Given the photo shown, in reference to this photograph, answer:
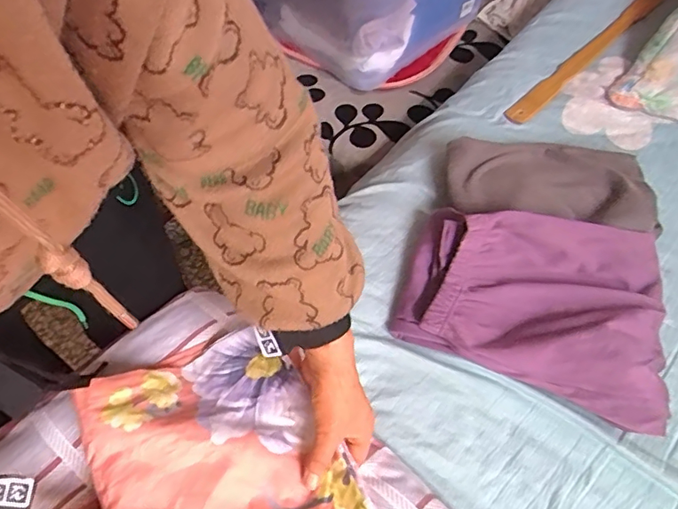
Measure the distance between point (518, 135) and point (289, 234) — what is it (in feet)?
1.653

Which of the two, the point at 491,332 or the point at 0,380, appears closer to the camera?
the point at 0,380

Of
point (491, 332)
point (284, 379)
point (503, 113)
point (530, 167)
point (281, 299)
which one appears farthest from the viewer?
point (503, 113)

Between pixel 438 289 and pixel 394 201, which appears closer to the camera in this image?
pixel 438 289

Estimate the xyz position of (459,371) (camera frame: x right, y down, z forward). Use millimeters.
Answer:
(142, 138, 596)

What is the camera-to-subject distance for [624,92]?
2.466 feet

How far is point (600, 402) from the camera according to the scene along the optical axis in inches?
21.23

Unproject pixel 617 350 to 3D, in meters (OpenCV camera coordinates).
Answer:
(0.301, 0.104, 0.548)

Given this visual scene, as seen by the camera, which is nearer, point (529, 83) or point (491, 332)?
point (491, 332)

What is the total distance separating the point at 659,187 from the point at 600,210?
0.387ft

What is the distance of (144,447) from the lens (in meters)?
0.485

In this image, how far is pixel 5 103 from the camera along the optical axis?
0.706ft

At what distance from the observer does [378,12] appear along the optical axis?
0.844 metres

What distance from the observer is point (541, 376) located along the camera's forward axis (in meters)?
0.560

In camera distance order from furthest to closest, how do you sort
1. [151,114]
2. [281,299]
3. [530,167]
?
1. [530,167]
2. [281,299]
3. [151,114]

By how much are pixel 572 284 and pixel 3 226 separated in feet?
1.873

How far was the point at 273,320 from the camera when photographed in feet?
1.376

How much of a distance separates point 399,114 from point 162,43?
0.753m

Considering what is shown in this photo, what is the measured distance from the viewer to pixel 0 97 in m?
0.211

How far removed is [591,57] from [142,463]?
2.746 feet

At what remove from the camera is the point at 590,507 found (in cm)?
51.8

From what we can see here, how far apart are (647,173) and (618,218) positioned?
120 mm

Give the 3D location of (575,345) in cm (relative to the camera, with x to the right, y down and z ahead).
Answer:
(25.9, 9.9, 55.5)
